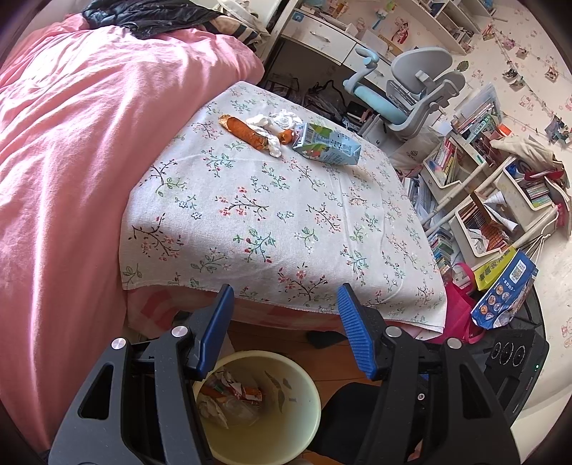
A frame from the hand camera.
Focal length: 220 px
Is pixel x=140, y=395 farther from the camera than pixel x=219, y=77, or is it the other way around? Pixel x=219, y=77.
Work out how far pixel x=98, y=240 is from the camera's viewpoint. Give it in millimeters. 142mm.
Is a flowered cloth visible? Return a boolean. True
